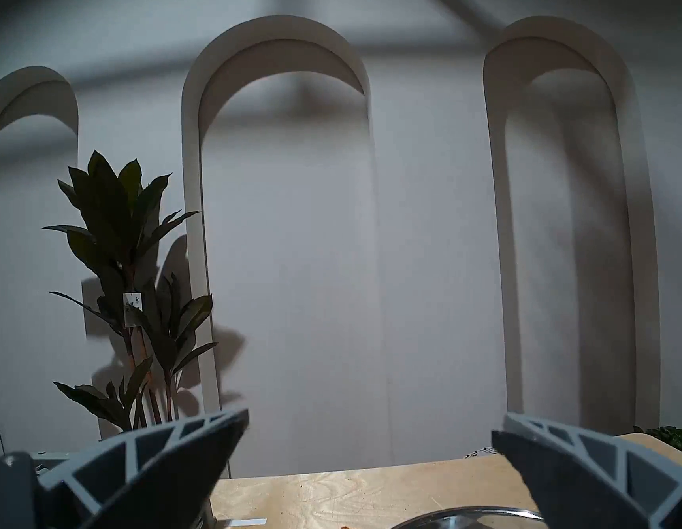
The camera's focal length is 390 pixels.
Under 1.8 ft from the camera, pixel x=458, y=514?
Answer:
Yes.
Which of these is closer to the viewer: pixel x=234, y=317 or pixel x=343, y=490?
Answer:
pixel x=343, y=490
How far does pixel x=90, y=240 lie from the point of view of this shot (feet)? Digits only.
Answer:
4.4
Estimate the distance between the camera and pixel x=322, y=434. In feet, please. Digits only.
Answer:
5.7
Find the depth of pixel x=673, y=171. In feet, please. Digits only.
Answer:
5.2
